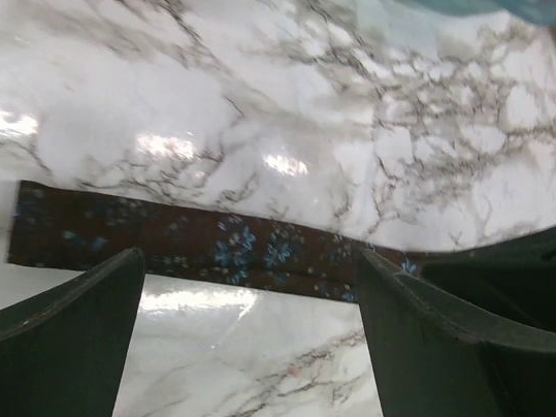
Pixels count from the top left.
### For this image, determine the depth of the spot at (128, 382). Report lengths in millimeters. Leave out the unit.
210

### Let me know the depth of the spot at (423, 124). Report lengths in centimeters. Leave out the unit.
32.7

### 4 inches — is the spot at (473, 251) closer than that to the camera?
no

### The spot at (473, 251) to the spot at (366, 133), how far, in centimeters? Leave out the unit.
11.0

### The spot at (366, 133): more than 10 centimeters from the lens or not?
yes

